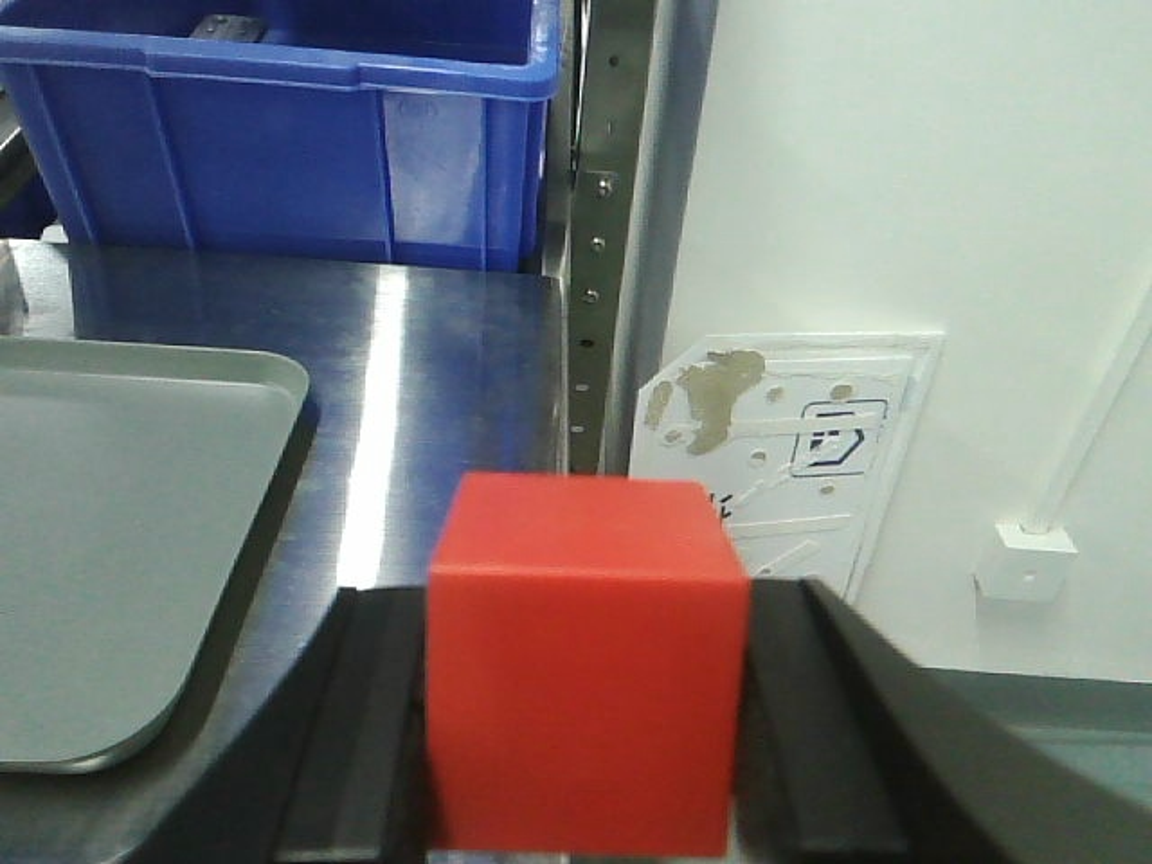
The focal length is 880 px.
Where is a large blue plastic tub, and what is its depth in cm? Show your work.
Location: (373, 134)
Edges: (27, 135), (542, 135)
Apparent size = 542 - 27 = 515 px
True size ≈ 31.3 cm
Distance from the camera = focal length · true size / apparent size = 880 · 31.3 / 515 = 53.5 cm
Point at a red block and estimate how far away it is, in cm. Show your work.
Location: (589, 594)
Edges: (426, 660), (739, 670)
Apparent size = √((739 - 426)² + (670 - 660)²) = 313 px
True size ≈ 3.2 cm
Distance from the camera = focal length · true size / apparent size = 880 · 3.2 / 313 = 9.0 cm
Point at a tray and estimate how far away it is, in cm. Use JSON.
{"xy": [141, 450], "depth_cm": 41.3}
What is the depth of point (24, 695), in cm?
30.6
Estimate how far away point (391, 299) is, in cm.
55.5
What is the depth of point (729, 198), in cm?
79.0
